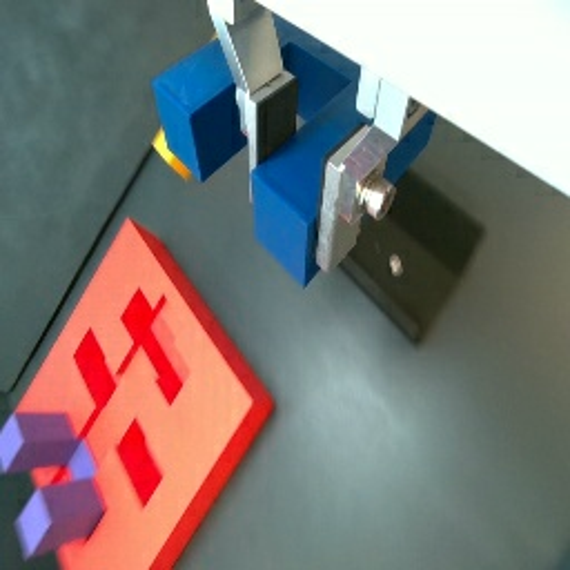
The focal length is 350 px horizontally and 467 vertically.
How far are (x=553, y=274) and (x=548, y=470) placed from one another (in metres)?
0.114

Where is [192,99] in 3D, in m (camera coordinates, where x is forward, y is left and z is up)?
(0.170, 0.042, 0.069)

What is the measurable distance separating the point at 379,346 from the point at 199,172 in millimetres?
210

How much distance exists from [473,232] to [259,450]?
24.3 cm

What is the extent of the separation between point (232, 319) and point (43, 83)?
1.086 ft

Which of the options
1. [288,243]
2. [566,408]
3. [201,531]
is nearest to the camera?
[288,243]

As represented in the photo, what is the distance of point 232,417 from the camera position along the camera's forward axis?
1.002 ft

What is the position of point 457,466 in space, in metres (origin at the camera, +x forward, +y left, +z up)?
(0.279, -0.145, -0.109)

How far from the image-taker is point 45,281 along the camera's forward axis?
484 mm

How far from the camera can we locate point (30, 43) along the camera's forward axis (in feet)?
1.378

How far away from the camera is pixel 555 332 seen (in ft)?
0.889

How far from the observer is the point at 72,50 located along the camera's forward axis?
0.433 meters

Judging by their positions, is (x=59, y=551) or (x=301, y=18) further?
(x=59, y=551)

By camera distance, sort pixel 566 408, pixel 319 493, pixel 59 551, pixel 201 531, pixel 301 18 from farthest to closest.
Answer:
pixel 59 551 → pixel 201 531 → pixel 319 493 → pixel 566 408 → pixel 301 18

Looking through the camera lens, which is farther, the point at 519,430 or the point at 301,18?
the point at 519,430

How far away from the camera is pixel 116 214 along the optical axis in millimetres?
494

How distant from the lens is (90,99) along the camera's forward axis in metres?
0.450

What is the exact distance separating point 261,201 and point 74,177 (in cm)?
42.1

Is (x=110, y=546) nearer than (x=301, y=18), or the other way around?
(x=301, y=18)

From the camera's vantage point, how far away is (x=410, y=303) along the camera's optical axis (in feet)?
1.021

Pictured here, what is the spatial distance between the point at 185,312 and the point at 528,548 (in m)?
0.316

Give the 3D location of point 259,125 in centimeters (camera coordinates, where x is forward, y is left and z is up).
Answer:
(14.0, 0.8, 4.9)

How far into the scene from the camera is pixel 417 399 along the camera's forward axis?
11.82 inches
